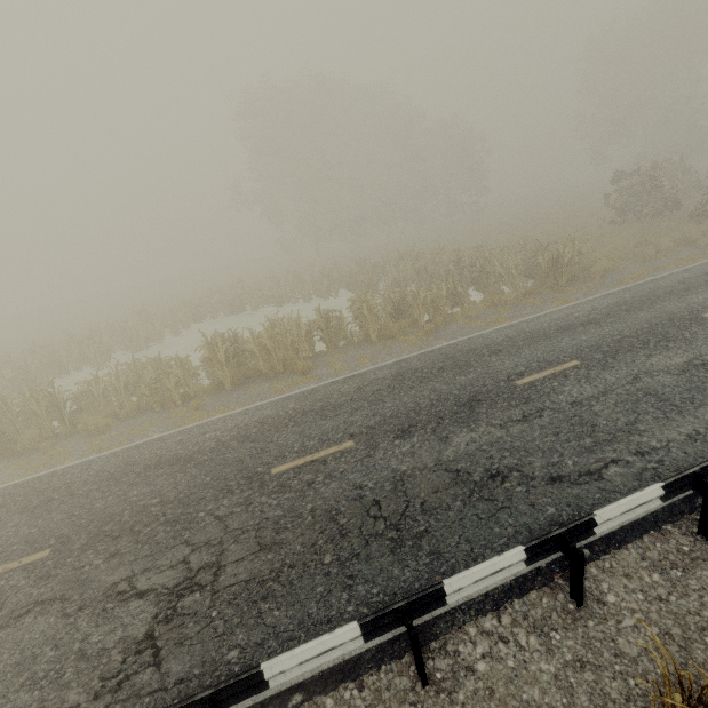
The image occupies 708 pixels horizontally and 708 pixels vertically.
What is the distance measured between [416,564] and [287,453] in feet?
12.3

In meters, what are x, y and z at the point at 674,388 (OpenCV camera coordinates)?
(6.35, 0.68, 7.32)

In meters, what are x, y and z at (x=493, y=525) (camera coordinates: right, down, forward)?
(2.02, 2.49, 5.34)

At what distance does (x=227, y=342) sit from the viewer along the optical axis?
12.8 meters

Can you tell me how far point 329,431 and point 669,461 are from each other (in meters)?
6.06

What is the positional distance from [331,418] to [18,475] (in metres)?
8.70

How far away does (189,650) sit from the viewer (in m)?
4.57

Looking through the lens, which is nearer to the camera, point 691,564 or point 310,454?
point 691,564

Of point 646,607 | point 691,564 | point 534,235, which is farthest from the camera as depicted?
point 534,235

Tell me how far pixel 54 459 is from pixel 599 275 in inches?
806

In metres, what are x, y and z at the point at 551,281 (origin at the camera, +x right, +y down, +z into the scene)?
(8.23, -3.01, 15.31)

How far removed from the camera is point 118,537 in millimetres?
6573

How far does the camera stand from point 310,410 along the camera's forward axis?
31.3 ft

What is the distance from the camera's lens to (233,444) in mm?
8728

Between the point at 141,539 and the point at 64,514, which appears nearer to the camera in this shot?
the point at 141,539

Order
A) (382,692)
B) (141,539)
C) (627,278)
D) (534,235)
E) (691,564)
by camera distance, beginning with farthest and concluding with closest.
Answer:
(534,235), (627,278), (141,539), (691,564), (382,692)

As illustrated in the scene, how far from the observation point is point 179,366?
1255 cm

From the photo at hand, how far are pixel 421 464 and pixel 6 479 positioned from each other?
37.1 ft

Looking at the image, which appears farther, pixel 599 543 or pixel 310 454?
pixel 310 454

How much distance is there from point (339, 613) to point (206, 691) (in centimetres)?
169
